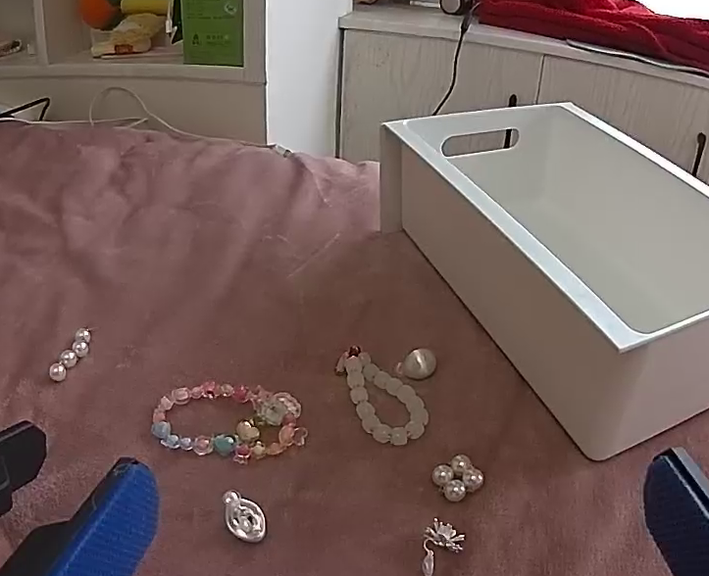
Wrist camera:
Question: What's the camera's distance to the empty white box @ (600, 261)?
Answer: About 47.7 centimeters

Question: So how far away from us is the silver charm @ (247, 517) in this picture?
Answer: About 28.8 centimeters

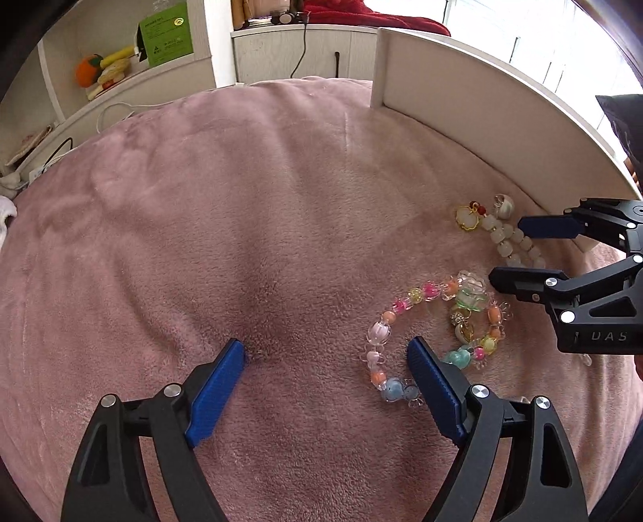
Question: What's the camera's distance to pixel (510, 253)?
Answer: About 13.2 centimeters

Question: So how far away from us is pixel (429, 443) in this picture?
Answer: About 8.7 centimeters

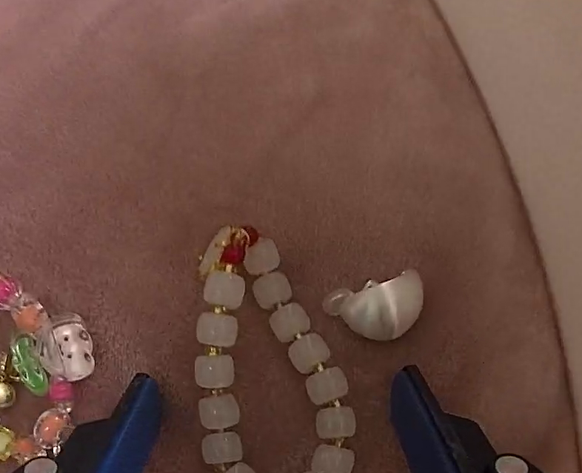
Question: What's the camera's distance to pixel (216, 89)?
Answer: About 15.7 centimeters

Question: So how far away from us is the pink plush blanket @ (129, 63) in this picture?
Answer: About 16.3 centimeters

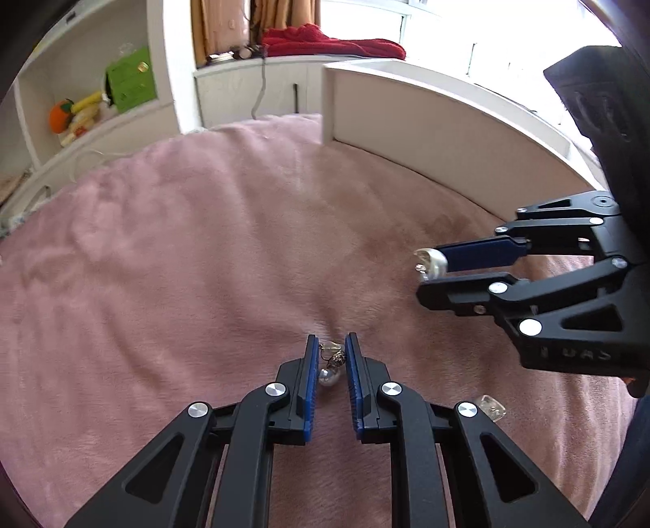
Question: What's the camera's distance to the small gold-and-pearl heart earring @ (331, 367)?
Answer: About 12.3 centimeters

Question: So how far away from us is pixel (533, 190) in this picture?
Answer: About 15.8 centimeters

